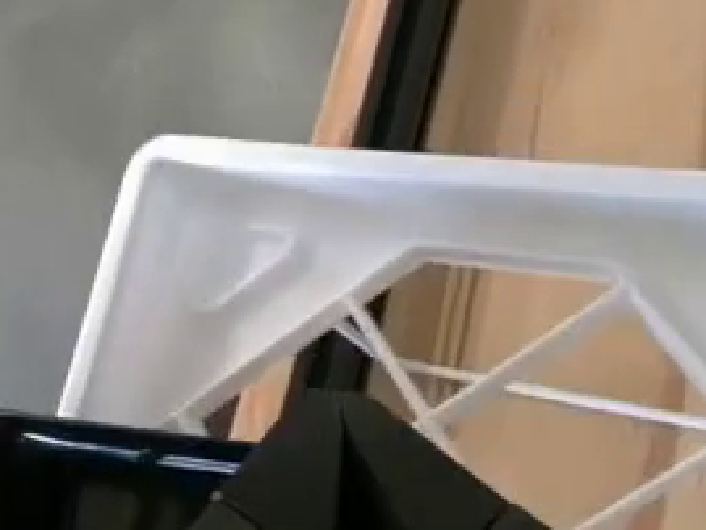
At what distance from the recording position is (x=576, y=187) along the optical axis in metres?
0.125

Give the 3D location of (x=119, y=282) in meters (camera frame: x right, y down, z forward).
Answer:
(-0.041, 0.003, 0.144)

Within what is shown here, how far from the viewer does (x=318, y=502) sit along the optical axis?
0.241 feet

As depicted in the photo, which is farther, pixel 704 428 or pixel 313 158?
pixel 704 428

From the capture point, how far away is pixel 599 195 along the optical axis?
12.4 centimetres

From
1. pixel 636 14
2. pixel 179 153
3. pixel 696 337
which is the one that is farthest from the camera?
pixel 636 14

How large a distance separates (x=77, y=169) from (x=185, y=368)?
1433 millimetres

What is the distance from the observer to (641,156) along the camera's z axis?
0.280 m

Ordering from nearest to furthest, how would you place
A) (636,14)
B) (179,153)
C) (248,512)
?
(248,512) → (179,153) → (636,14)

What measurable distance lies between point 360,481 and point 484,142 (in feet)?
0.741

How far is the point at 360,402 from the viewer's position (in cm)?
10.3

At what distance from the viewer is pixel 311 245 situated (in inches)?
5.72

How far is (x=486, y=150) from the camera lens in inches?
11.73

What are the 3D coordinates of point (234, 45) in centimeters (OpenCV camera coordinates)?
(-20.6, -37.6, 145.9)

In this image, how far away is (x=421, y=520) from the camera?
72 millimetres

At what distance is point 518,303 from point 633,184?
0.515 ft

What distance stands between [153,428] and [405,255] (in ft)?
0.167

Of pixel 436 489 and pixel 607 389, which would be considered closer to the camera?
pixel 436 489

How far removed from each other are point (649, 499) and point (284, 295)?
5.80 inches

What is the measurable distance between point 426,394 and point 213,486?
0.524 ft

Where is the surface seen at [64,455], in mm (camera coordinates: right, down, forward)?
(-45, 30, 128)

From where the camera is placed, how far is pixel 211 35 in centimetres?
148.3
